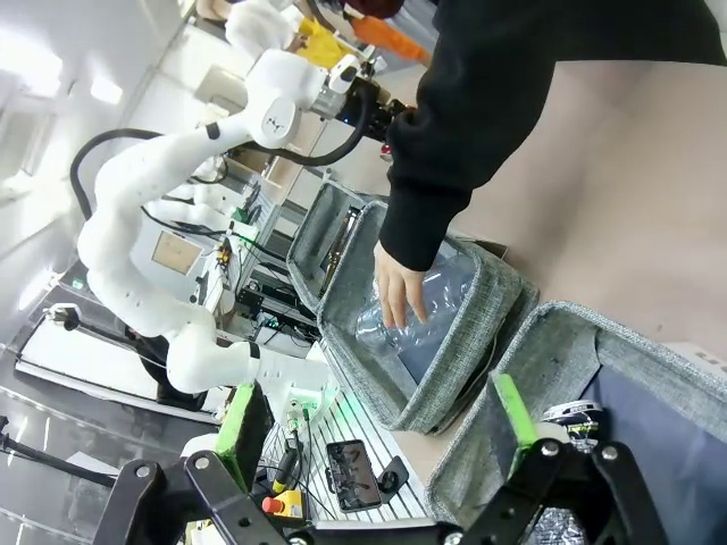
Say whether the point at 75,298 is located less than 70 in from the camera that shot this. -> No
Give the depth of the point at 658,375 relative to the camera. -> About 27.0 cm
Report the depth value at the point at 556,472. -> About 8.5 cm
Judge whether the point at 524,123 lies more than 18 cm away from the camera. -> Yes
